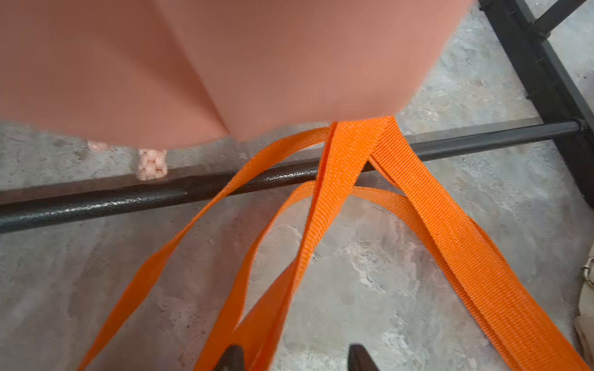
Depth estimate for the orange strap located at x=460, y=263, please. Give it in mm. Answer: 190 millimetres
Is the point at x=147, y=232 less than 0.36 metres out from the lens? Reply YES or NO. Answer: YES
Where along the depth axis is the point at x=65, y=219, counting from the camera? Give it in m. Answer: 0.16 metres
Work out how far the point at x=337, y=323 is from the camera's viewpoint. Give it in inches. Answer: 7 inches
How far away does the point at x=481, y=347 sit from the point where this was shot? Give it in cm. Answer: 20 centimetres
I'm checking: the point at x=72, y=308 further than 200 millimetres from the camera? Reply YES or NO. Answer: NO
